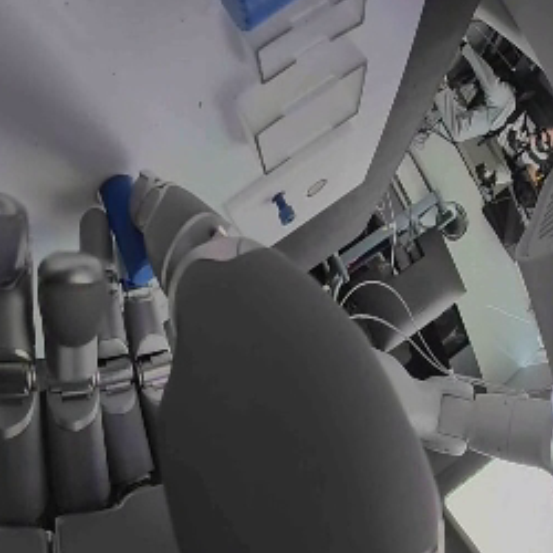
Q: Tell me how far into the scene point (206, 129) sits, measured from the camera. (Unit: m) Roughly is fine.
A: about 0.14 m
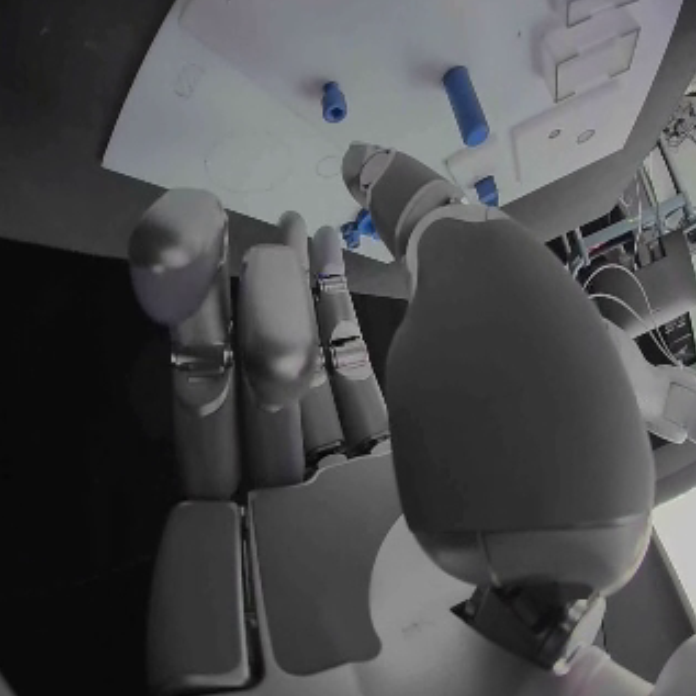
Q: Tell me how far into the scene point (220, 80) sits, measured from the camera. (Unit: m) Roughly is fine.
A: about 0.12 m
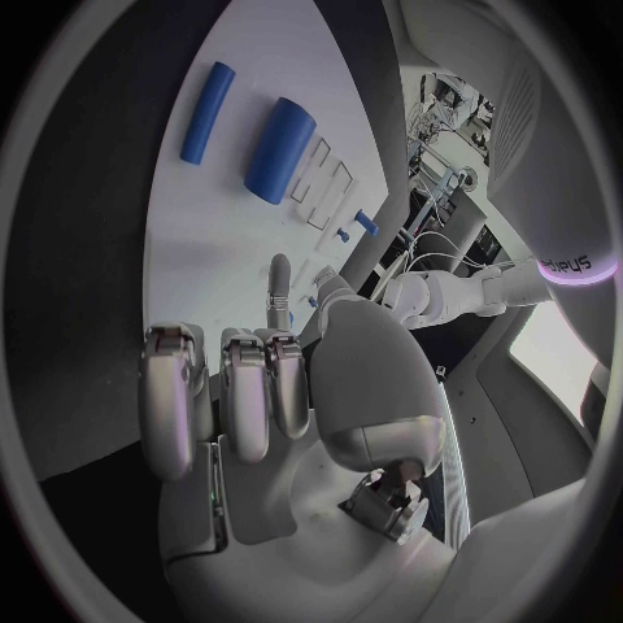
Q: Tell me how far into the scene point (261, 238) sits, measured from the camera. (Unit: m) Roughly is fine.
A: about 0.18 m
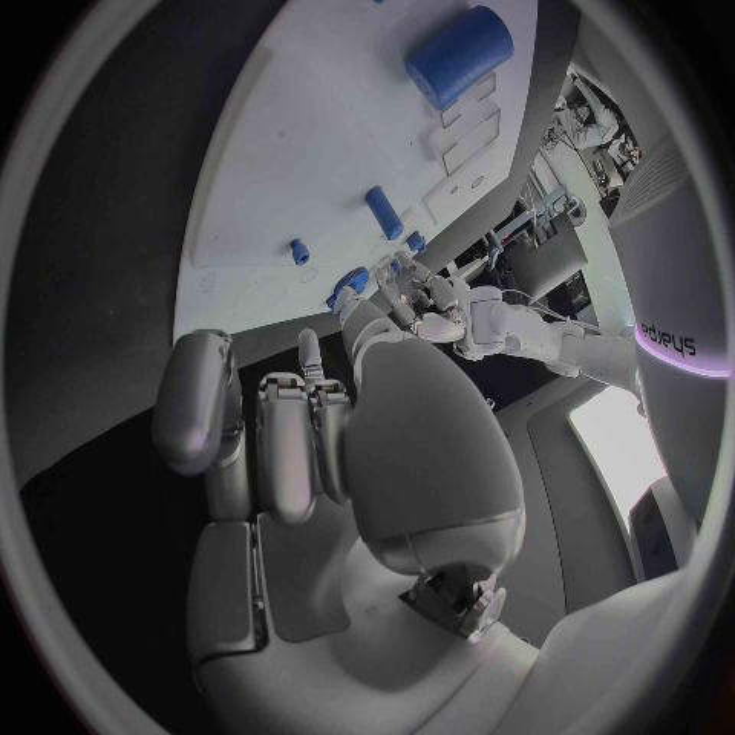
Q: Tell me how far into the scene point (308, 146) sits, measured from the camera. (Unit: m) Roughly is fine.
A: about 0.09 m
